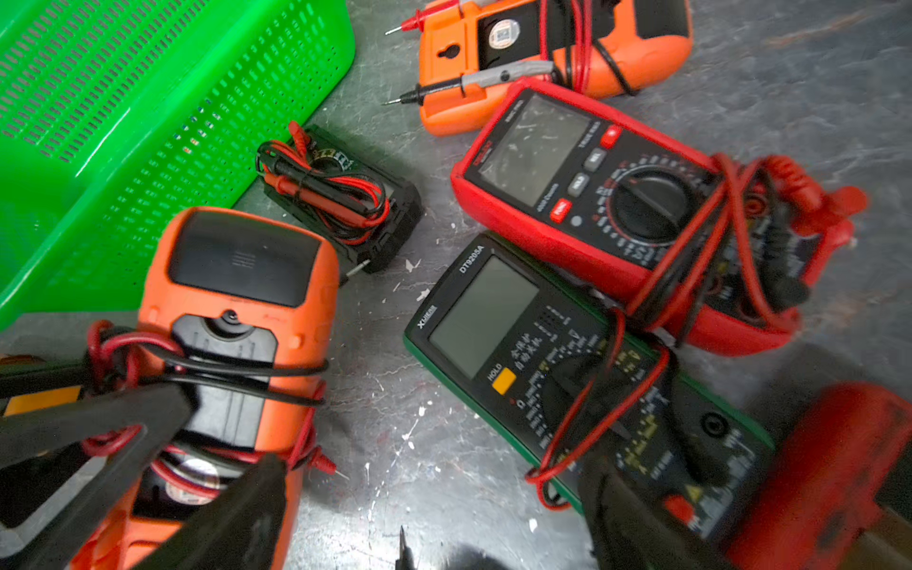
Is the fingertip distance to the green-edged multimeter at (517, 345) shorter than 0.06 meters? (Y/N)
N
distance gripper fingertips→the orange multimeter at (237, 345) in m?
0.099 meters from the fingertips.
